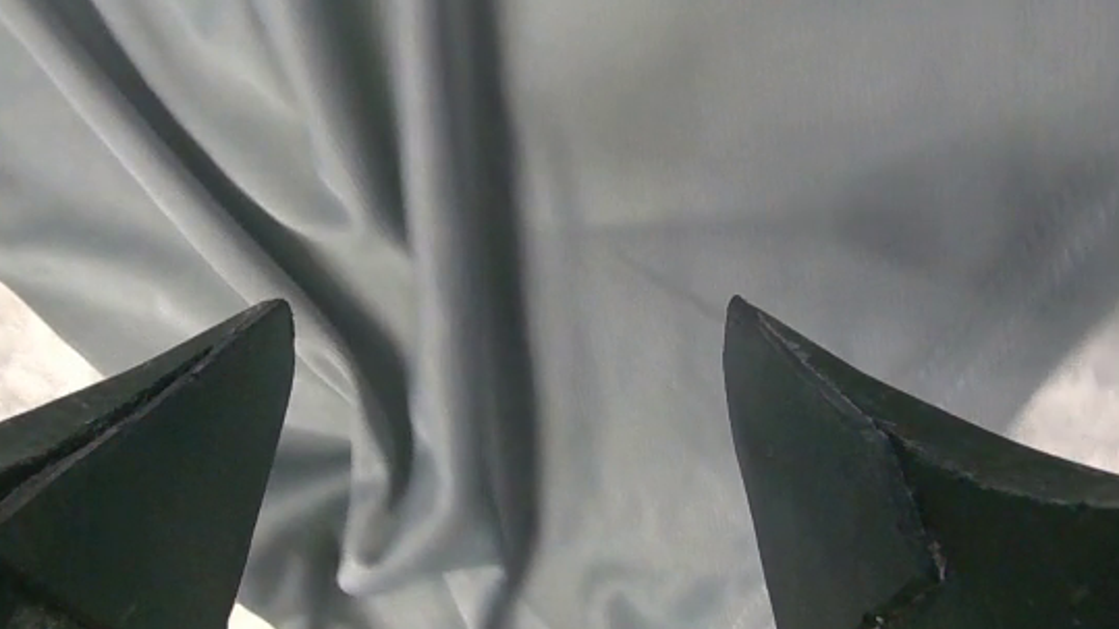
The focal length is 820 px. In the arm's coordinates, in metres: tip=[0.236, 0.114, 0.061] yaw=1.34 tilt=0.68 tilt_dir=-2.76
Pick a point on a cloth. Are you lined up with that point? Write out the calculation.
Cloth: pixel (509, 46)
Spot straight below the gripper: (608, 232)
Gap right in the image ~ -0.025 m
Gap up in the image ~ 0.042 m
Image right, in the arm's axes = (cos(yaw), sin(yaw)) = (cos(1.34), sin(1.34)) = (0.229, 0.973)
Image up, in the arm's axes = (-sin(yaw), cos(yaw)) = (-0.973, 0.229)
Move = gap right * image right + gap up * image up = -0.025 * (0.229, 0.973) + 0.042 * (-0.973, 0.229) = (-0.047, -0.015) m
Target = tip + move = (0.236, 0.114) + (-0.047, -0.015) = (0.189, 0.099) m
Length of the move = sqrt((-0.047)**2 + (-0.015)**2) = 0.049 m
Lined up (within 0.02 m)? 0.049 >= 0.02, so no
